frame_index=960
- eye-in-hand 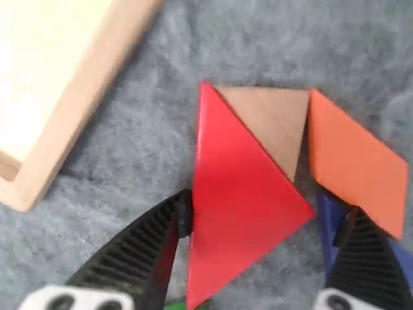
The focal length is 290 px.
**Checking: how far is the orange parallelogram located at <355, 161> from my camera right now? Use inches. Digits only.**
4.2

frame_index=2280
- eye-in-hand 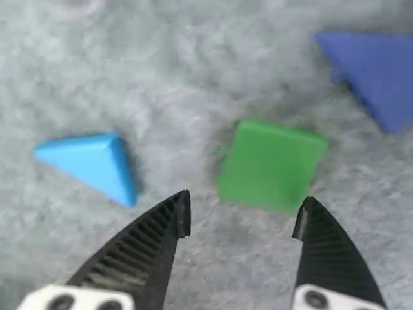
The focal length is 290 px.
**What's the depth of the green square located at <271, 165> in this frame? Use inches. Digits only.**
4.6

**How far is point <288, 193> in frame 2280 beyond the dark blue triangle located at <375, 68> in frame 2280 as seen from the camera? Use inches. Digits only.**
0.9

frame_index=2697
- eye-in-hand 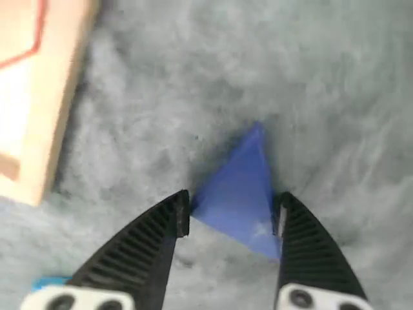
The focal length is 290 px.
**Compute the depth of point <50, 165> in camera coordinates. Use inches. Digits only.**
4.4

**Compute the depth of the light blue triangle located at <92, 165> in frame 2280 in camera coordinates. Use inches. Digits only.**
4.7

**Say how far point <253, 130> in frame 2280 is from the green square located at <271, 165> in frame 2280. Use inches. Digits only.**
0.6

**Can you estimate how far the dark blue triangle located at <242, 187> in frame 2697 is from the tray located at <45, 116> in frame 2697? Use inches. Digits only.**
2.9

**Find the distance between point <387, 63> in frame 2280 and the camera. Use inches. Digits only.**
3.9

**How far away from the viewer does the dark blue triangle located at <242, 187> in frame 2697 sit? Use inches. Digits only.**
4.3

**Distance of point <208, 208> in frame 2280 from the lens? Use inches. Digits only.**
5.4

